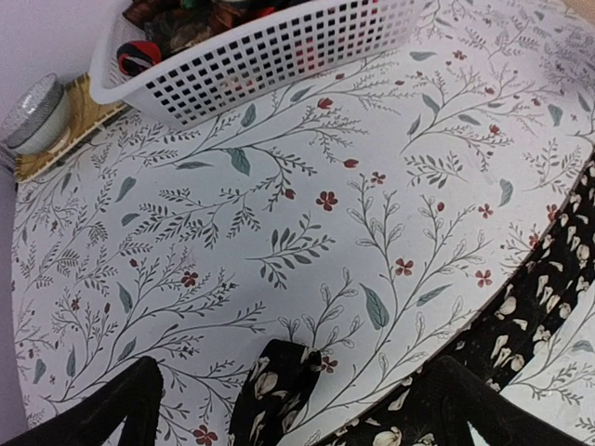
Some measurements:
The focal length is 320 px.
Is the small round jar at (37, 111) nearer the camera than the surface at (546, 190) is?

no

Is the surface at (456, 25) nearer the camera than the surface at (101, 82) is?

no

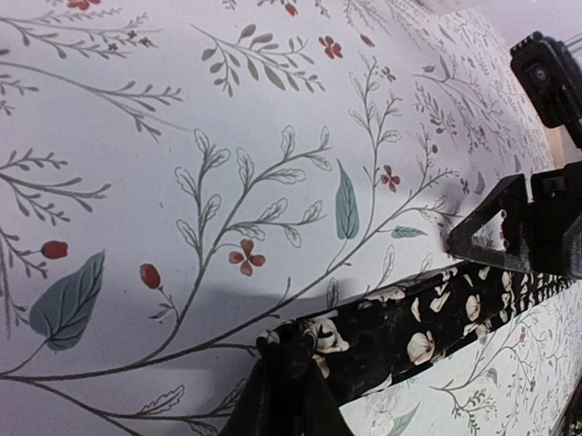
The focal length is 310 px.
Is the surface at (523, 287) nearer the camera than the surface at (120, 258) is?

no

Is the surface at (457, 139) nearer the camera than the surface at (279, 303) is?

no

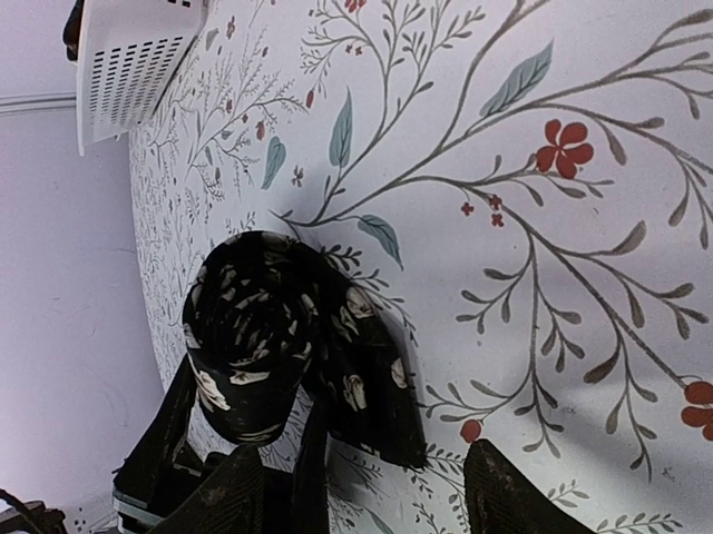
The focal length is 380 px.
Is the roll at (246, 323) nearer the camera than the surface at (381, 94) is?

no

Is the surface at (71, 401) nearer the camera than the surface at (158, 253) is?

no

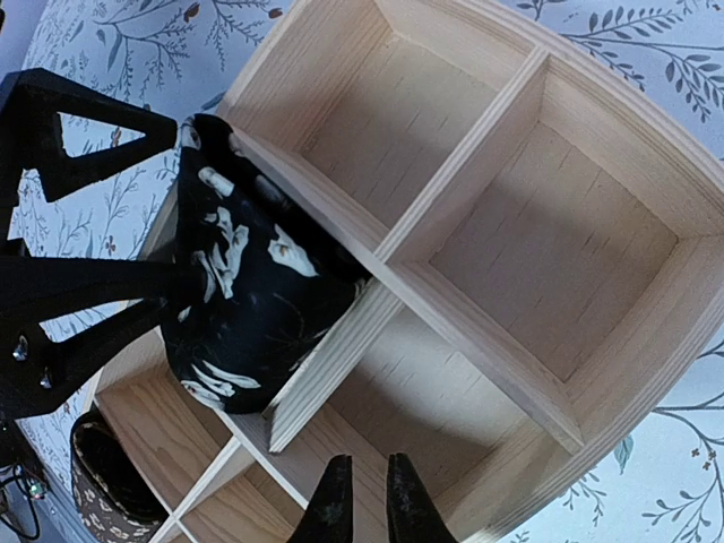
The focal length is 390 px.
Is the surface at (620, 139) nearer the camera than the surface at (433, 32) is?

yes

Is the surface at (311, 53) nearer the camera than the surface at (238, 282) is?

no

